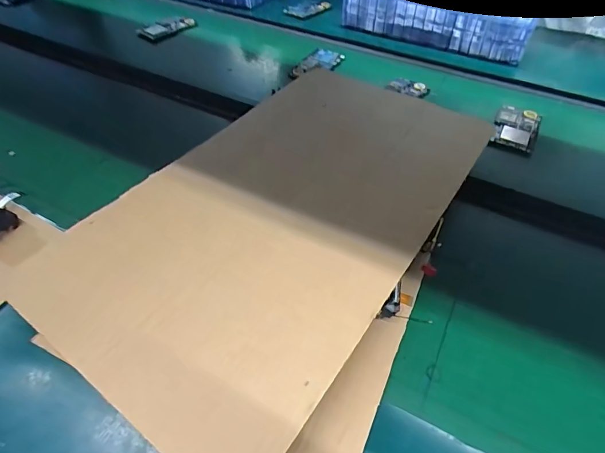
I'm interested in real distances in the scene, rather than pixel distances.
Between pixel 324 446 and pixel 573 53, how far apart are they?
102.3cm

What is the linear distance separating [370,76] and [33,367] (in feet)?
2.130

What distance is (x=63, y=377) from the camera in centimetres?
34.7

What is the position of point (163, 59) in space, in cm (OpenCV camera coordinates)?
(-26.9, -32.5, 74.6)

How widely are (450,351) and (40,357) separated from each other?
0.381 meters

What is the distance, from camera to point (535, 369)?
0.355m

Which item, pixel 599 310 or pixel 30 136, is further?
pixel 30 136

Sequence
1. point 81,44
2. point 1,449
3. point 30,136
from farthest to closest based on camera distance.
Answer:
point 81,44 → point 30,136 → point 1,449

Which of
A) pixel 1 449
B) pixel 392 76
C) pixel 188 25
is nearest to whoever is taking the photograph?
pixel 1 449

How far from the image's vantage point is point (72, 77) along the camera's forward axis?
0.781 m

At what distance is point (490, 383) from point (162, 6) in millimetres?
939

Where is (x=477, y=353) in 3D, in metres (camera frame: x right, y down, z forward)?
(0.168, 0.122, 0.364)

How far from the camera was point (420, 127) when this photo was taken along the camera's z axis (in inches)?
18.74

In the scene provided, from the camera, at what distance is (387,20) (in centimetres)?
77.7

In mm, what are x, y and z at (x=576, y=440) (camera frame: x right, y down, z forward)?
(225, 176, 311)

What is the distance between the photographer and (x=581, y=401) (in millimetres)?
337

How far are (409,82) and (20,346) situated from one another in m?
0.655

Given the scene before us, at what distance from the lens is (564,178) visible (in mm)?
546

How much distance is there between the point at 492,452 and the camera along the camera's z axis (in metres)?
0.305

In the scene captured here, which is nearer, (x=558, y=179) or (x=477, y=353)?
(x=477, y=353)

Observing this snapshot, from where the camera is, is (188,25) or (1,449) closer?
(1,449)

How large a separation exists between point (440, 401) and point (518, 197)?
11.75 inches

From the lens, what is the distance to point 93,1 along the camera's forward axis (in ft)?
2.758
